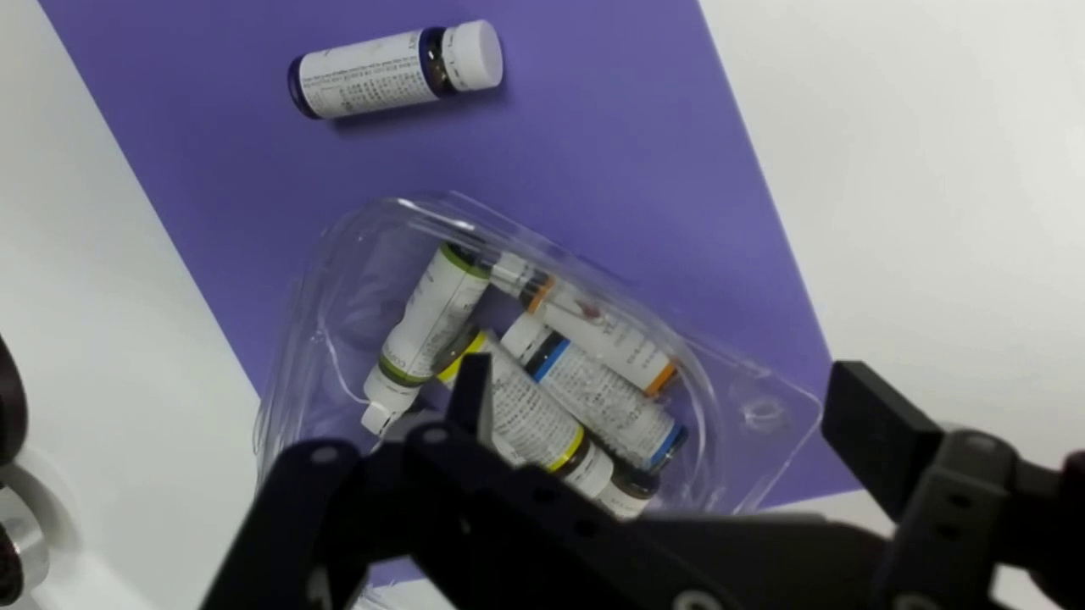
farther from lens, the plastic box or the bottle near (604, 401) - The bottle
required jaw opening for the bottle near (604, 401) - 2 centimetres
the vial near (408, 69) overall length - 8 centimetres
approx. length of the bottle near (604, 401) - 8 centimetres
